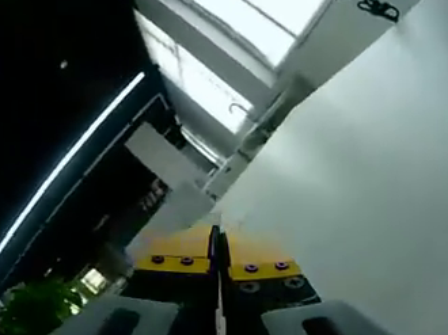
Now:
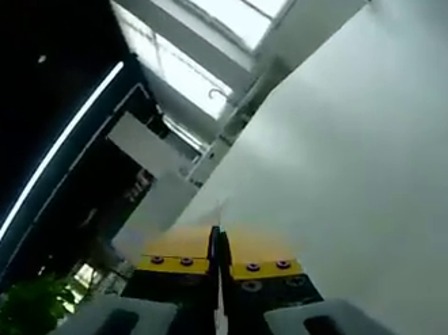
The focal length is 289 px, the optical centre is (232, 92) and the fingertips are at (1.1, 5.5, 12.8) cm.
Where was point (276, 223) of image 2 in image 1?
[297, 240]
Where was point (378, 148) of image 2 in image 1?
[401, 170]
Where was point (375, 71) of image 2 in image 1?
[401, 94]
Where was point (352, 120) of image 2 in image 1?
[377, 142]
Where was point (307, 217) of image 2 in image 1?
[329, 235]
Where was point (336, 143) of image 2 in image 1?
[357, 162]
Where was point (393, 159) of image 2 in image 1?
[415, 181]
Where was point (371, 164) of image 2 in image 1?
[394, 186]
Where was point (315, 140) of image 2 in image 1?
[338, 159]
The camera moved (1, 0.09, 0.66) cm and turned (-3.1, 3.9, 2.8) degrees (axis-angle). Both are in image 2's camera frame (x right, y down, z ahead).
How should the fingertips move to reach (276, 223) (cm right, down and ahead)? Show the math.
Match in image 1: (297, 240)
Lens distortion: too large to triangulate
Depth by eye ≈ 24.5 cm
Right of the camera ≈ 4.0 cm
Down from the camera ≈ 12.2 cm
Offset = (right, down, depth) − fingertips = (4.0, 12.2, 24.5) − (1.1, 5.5, 12.8) = (2.9, 6.7, 11.7) cm
Between the fingers? no
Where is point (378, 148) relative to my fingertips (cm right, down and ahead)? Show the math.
Match in image 1: (401, 170)
Lens distortion: too large to triangulate
Depth by eye ≈ 18.4 cm
Right of the camera ≈ 10.3 cm
Down from the camera ≈ 4.0 cm
Offset = (right, down, depth) − fingertips = (10.3, 4.0, 18.4) − (1.1, 5.5, 12.8) = (9.2, -1.5, 5.6) cm
Between the fingers? no
